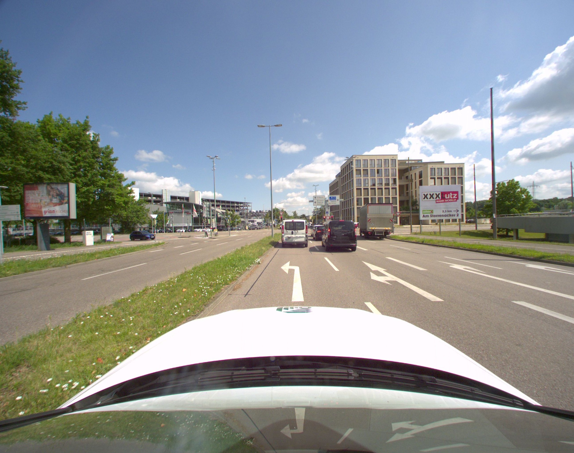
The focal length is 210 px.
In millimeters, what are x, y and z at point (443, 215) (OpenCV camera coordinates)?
(18947, -1140, 26757)

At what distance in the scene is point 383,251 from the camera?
12211 millimetres

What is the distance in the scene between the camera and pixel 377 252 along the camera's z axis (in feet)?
39.9

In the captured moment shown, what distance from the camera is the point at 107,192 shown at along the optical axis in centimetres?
2600

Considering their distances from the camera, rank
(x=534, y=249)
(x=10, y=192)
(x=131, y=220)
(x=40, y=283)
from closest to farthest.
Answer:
(x=40, y=283), (x=534, y=249), (x=10, y=192), (x=131, y=220)

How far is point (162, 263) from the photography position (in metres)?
9.82

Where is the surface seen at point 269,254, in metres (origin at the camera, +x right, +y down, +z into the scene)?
(-1.14, 1.55, 11.40)

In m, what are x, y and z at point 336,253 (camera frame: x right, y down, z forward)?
(2.49, 1.54, 11.68)

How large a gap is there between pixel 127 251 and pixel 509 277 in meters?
19.4

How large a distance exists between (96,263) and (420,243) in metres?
21.2

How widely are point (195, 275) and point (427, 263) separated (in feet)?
27.9

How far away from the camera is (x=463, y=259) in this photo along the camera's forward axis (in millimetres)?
9332

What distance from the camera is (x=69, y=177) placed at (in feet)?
74.6

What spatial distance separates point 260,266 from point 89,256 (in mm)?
10879

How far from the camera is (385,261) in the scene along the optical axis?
912cm

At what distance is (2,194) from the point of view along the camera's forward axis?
16785mm

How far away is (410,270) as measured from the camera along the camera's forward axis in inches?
284

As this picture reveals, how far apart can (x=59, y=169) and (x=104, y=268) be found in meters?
19.6

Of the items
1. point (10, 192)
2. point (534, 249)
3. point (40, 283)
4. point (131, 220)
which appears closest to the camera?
point (40, 283)

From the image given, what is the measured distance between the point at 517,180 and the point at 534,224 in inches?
750

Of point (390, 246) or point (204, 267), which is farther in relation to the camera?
point (390, 246)

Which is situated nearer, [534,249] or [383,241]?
[534,249]

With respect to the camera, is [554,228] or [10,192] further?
[10,192]
